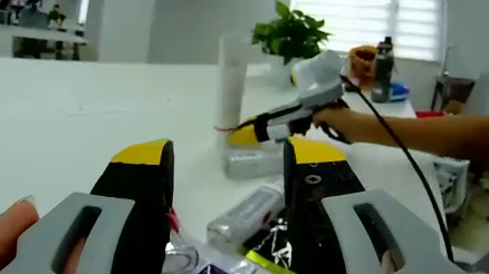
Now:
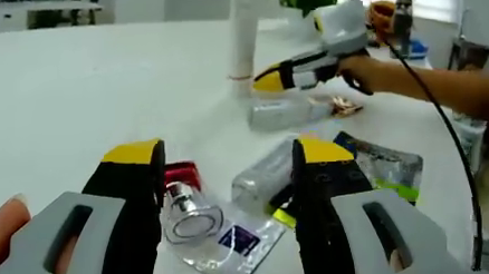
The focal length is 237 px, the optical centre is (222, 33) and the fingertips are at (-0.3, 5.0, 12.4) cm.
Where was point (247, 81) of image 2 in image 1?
[226, 132]
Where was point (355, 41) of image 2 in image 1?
[329, 93]
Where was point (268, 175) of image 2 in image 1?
[241, 221]
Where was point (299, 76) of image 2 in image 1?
[273, 129]
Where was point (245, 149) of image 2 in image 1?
[220, 197]
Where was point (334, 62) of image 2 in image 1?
[308, 115]
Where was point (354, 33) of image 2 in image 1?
[328, 86]
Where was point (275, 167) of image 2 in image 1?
[247, 214]
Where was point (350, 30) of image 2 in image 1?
[323, 83]
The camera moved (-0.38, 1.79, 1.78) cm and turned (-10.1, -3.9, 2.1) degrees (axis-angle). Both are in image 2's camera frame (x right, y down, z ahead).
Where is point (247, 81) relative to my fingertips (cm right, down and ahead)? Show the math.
Match in image 1: (226, 132)
Lens distortion: small
With the camera's turn undone = (226, 132) rotated by (10.1, 3.9, -2.1) degrees = (244, 86)
Shift in y = 86 - 81 = 5 px, too small to triangulate
Estimated depth ≈ 35.7 cm
Right of the camera ≈ 3.8 cm
Down from the camera ≈ 7.4 cm
Offset = (right, down, depth) - fingertips = (3.8, 7.4, 35.7) - (-0.3, 5.0, 12.4) = (4.1, 2.4, 23.3) cm
If I closed now, would that point be between the fingertips? no
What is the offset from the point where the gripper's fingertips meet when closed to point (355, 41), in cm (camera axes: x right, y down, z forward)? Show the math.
Match in image 1: (329, 93)
Lens distortion: too large to triangulate
Estimated depth ≈ 29.9 cm
Right of the camera ≈ 18.9 cm
Down from the camera ≈ 1.2 cm
Offset = (right, down, depth) - fingertips = (18.9, 1.2, 29.9) - (-0.3, 5.0, 12.4) = (19.2, -3.8, 17.5) cm
If I closed now, would that point be between the fingertips? no
